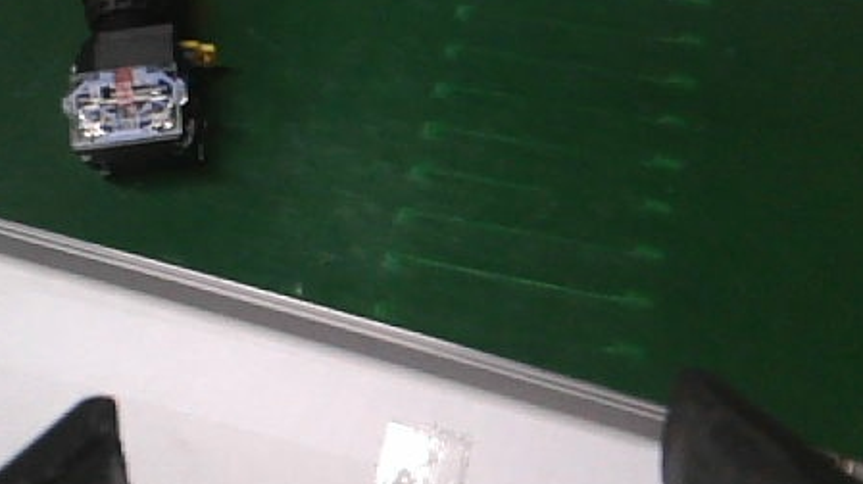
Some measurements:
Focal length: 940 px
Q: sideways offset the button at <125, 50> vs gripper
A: left by 8.6 cm
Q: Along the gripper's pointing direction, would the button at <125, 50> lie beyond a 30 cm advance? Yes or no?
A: no
